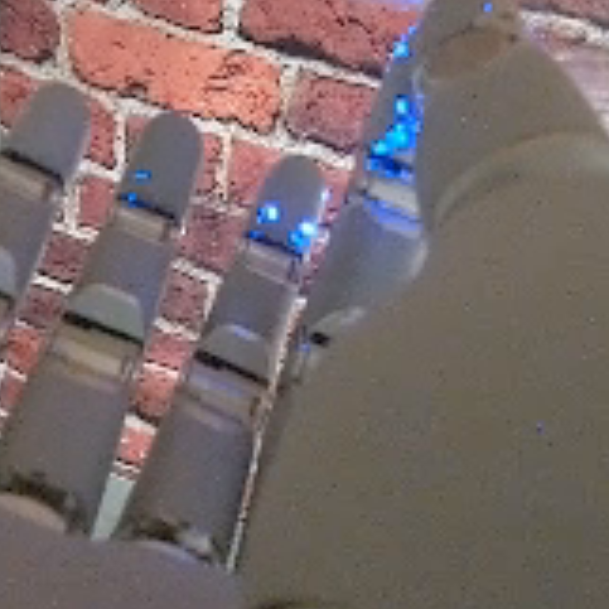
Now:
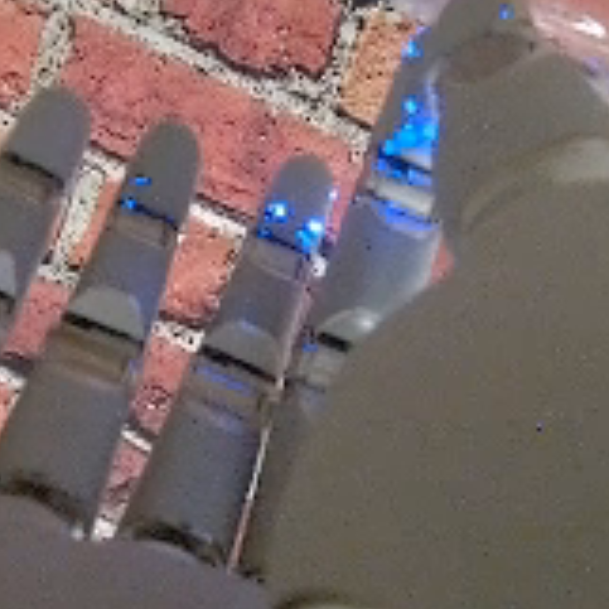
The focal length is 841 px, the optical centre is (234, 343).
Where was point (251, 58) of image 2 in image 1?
out of view
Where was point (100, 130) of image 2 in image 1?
out of view
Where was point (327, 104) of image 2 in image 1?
out of view
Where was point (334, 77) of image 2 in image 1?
out of view
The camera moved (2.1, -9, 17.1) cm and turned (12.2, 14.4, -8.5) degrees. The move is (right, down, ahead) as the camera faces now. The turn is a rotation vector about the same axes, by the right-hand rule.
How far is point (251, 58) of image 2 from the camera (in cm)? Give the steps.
Match in image 1: out of view, so can't triangulate
Depth by eye ≈ 43.7 cm
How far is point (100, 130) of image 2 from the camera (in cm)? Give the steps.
Match in image 1: out of view, so can't triangulate
Depth by eye ≈ 46.1 cm
